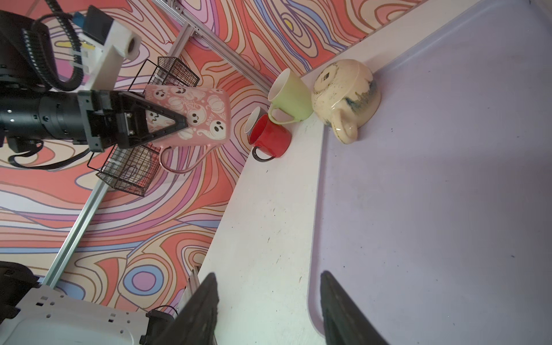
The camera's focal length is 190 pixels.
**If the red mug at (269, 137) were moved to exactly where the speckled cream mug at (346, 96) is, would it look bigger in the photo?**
yes

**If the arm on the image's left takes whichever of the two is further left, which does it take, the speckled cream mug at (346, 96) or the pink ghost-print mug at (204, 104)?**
the pink ghost-print mug

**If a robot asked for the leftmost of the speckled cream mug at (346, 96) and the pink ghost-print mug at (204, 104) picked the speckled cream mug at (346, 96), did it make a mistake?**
yes

